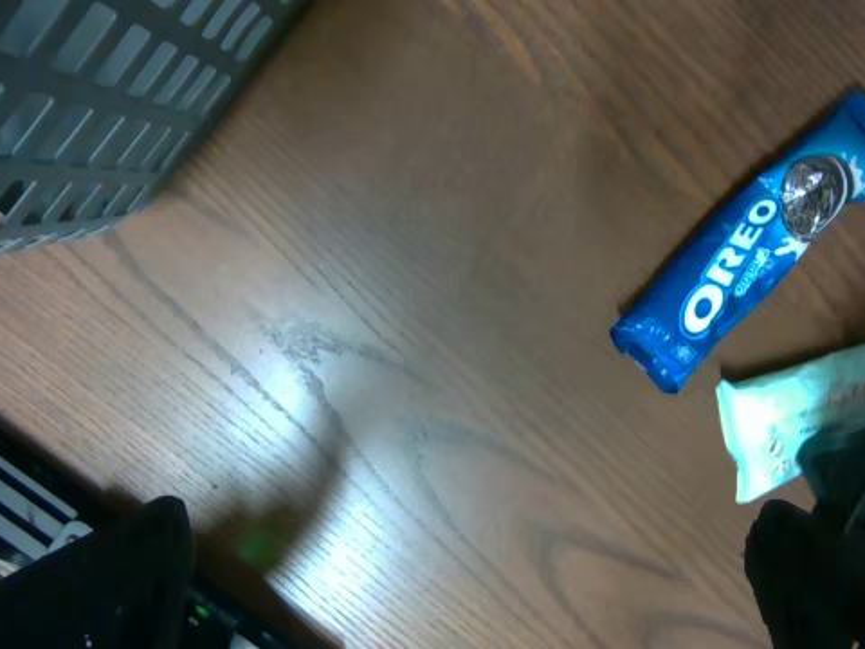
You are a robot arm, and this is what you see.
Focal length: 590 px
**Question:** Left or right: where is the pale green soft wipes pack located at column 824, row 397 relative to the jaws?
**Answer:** right

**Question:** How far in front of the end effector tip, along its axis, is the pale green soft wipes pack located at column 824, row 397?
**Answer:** 22.8 cm

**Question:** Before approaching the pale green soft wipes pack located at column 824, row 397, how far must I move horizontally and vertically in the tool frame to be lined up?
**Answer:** right: 21.9 cm; down: 12.3 cm

